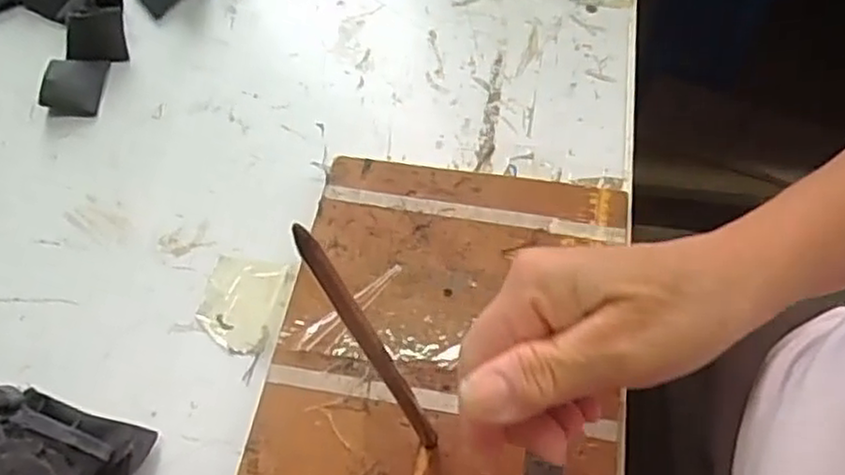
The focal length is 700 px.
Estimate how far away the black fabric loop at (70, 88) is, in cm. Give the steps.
Edge pixels: (40, 87), (104, 87)
True size ≈ 4.4 cm
Apparent size = 104 − 40 = 64 px
Distance = focal length × true size / apparent size = 700 × 4.4 / 64 = 48.1 cm
